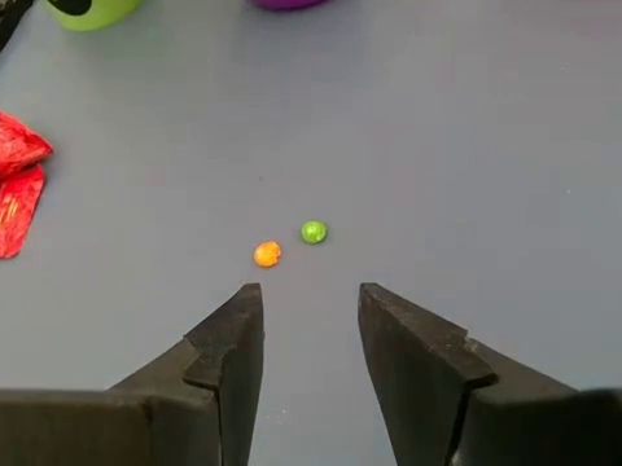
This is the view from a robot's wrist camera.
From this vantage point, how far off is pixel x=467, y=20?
About 35.0 cm
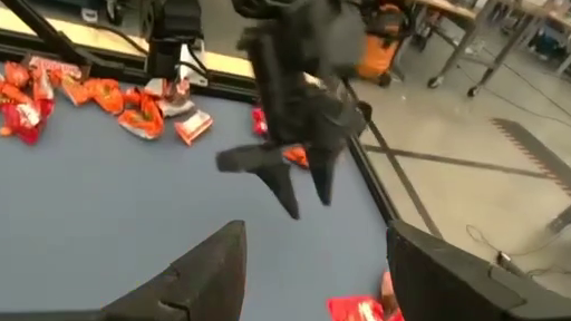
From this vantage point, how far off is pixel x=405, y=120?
About 294.4 cm
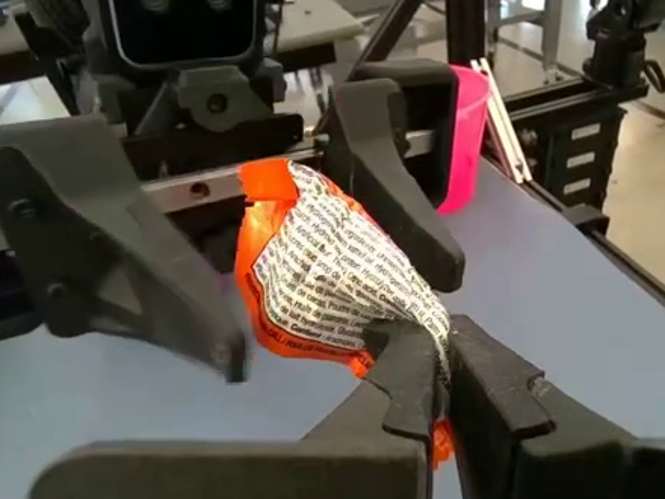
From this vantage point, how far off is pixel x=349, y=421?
About 6.3 cm
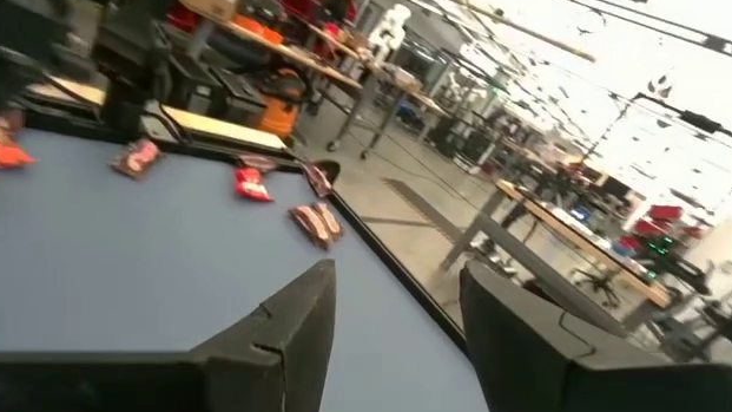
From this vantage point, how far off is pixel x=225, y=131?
About 76.4 cm
